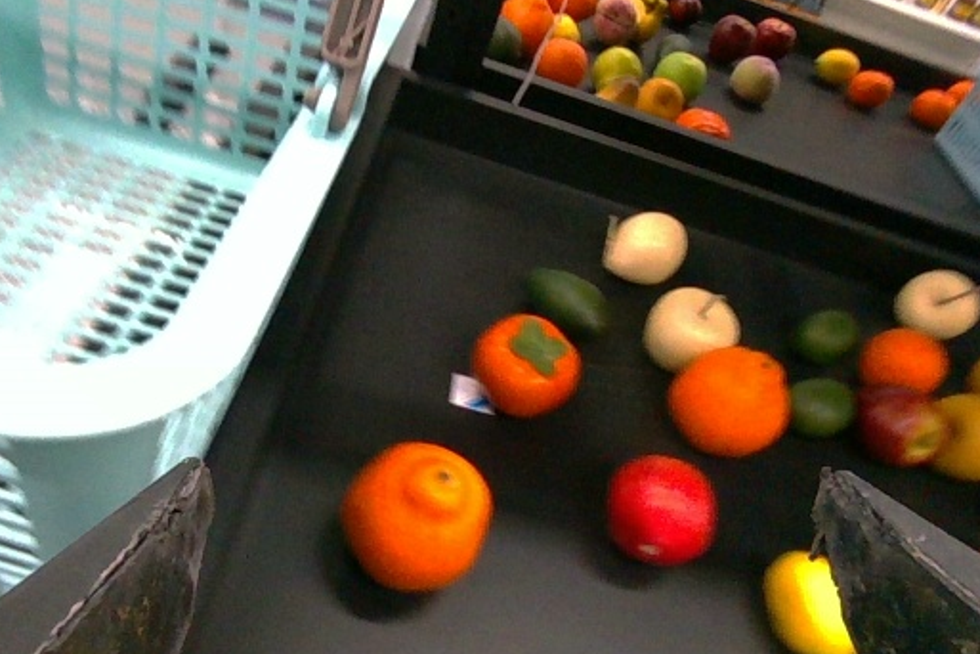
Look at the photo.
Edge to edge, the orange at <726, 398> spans 9.9 cm.
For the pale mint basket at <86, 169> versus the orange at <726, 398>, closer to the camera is the pale mint basket.
